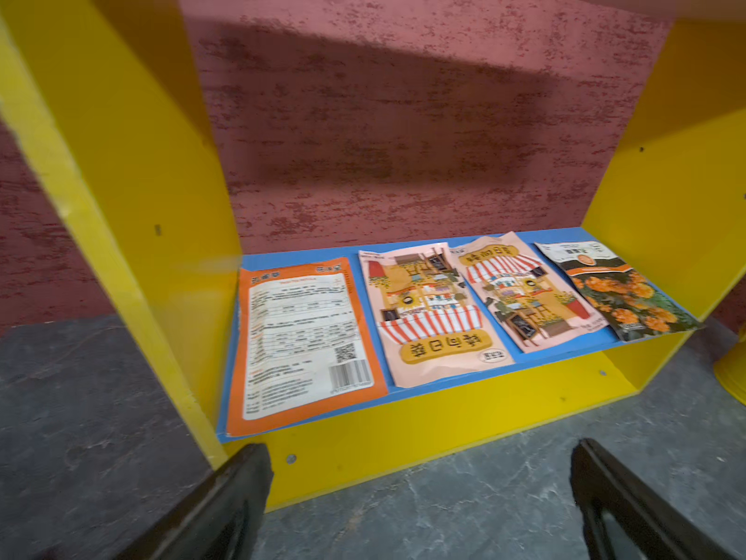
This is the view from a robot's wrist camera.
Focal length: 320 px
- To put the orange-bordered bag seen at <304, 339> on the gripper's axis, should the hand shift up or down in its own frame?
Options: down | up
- down
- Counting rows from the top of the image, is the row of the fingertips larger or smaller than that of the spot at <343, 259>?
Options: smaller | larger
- larger
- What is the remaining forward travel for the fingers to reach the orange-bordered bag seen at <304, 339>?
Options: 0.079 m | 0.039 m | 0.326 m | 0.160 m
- 0.160 m
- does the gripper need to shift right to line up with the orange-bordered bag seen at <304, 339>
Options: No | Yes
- No
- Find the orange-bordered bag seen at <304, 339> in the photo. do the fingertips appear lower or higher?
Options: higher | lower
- lower
